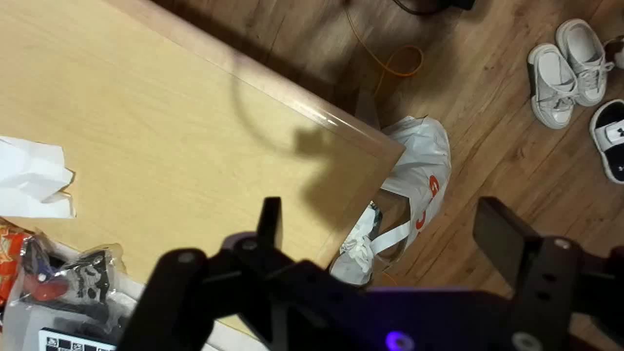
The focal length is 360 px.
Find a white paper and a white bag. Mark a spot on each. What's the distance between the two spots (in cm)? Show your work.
White paper: pixel (35, 176), depth ~ 52.9 cm
White bag: pixel (417, 181), depth ~ 86.8 cm
Offset across the image ~ 66.1 cm
Depth offset = 86.8 - 52.9 = 33.9 cm
Straight-line distance = sqrt(offset across the image**2 + depth offset**2) = sqrt(66.1**2 + 33.9**2) = 74.3 cm
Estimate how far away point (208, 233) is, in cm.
52.1
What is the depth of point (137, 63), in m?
0.459
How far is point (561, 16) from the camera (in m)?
1.039
